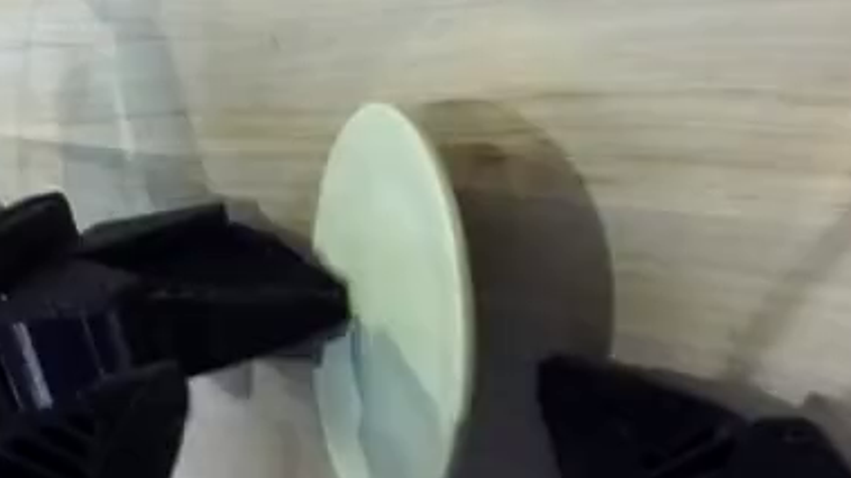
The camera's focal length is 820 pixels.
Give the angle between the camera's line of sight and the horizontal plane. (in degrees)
48

